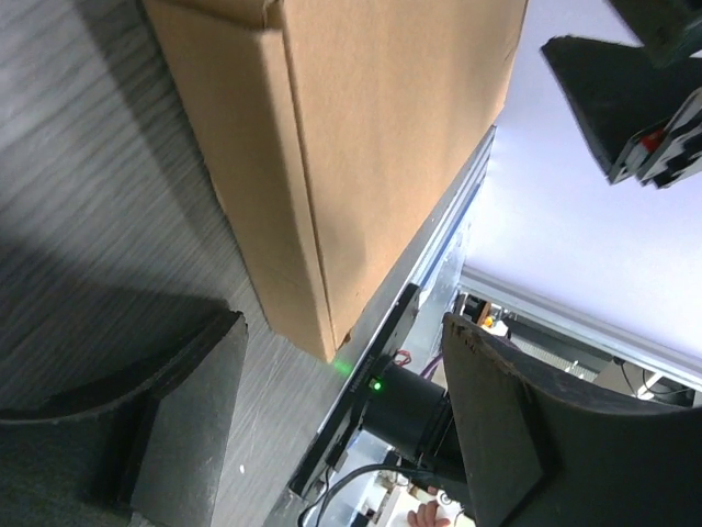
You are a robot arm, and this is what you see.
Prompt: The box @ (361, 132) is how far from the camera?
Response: 0.113 metres from the camera.

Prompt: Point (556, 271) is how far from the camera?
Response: 0.597 metres from the camera.

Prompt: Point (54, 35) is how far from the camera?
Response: 0.069 metres from the camera.

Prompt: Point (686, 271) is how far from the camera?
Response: 0.496 metres from the camera.

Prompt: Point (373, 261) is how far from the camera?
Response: 0.166 metres from the camera.

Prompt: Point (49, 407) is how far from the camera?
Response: 0.069 metres from the camera.

